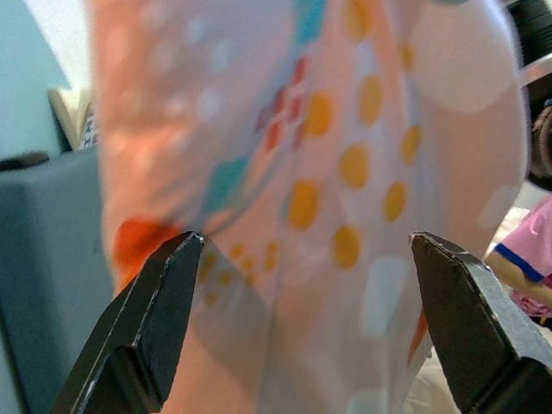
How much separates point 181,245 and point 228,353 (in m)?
0.051

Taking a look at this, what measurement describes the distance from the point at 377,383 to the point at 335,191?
84 millimetres

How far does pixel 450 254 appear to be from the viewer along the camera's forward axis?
3.60 inches

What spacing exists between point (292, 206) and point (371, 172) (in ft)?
0.108

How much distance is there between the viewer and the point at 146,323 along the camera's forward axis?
0.071 metres

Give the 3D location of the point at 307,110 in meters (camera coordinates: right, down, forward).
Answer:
(0.009, -0.031, 0.114)

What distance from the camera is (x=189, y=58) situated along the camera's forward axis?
0.269ft

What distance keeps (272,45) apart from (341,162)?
0.047m

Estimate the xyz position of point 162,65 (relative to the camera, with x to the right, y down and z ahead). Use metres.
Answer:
(-0.027, -0.032, 0.080)

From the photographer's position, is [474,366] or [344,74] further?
[344,74]

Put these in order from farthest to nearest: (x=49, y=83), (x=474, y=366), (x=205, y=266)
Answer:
(x=49, y=83), (x=205, y=266), (x=474, y=366)

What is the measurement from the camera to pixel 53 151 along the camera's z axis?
0.795 meters

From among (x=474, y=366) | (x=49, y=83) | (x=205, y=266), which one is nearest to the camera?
(x=474, y=366)

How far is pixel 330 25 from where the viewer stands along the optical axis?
10.7cm

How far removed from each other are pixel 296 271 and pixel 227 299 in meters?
0.026

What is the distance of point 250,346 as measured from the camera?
0.408ft

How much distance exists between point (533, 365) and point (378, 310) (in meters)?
0.076

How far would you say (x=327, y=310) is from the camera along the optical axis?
0.428 ft

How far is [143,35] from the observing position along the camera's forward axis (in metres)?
0.079

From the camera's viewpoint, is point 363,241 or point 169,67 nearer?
point 169,67

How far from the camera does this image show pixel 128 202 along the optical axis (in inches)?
3.81

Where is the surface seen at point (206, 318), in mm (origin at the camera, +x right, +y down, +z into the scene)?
(-24, 37, 115)

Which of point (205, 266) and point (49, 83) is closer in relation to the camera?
point (205, 266)
